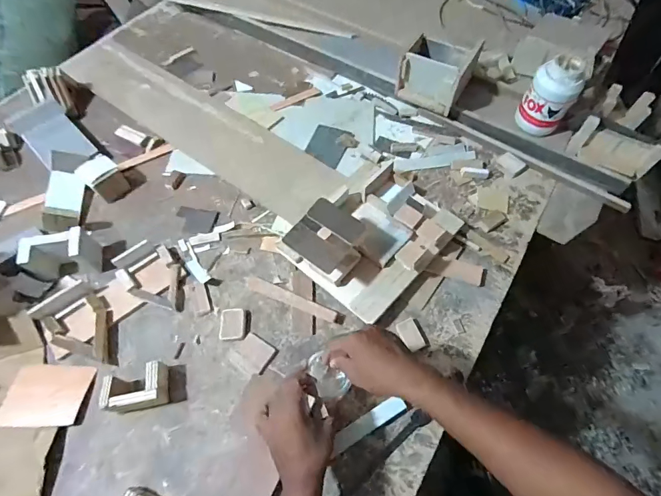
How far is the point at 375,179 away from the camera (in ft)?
2.570

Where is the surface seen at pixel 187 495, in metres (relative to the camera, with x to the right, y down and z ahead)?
(-0.206, 0.360, 0.592)

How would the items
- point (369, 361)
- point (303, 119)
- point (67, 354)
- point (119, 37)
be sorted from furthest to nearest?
1. point (119, 37)
2. point (303, 119)
3. point (67, 354)
4. point (369, 361)

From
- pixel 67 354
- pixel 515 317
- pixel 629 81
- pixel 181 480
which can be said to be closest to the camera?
pixel 181 480

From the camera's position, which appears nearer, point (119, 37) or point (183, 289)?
point (183, 289)

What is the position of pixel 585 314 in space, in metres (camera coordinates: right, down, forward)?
(1.022, 0.264, 1.492)

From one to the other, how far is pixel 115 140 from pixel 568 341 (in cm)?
163.4

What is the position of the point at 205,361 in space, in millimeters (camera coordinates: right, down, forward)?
(-208, 190, 677)

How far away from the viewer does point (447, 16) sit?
1.196 metres

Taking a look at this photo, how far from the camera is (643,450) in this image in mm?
1321

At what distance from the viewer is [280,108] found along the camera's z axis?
0.964 meters

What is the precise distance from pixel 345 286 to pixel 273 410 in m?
0.252

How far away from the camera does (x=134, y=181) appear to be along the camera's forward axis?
863 millimetres

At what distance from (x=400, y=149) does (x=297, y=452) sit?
25.67 inches

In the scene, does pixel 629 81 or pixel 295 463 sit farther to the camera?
pixel 629 81

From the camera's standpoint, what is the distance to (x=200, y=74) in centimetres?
101.5

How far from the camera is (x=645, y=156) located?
2.473 ft

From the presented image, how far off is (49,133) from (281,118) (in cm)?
50.3

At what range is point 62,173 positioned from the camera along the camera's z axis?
0.814 meters

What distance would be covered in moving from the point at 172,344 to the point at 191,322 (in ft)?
0.154

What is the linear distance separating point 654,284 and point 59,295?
2.036 meters

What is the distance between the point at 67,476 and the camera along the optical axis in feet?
2.015

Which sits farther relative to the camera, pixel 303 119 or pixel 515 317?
pixel 515 317
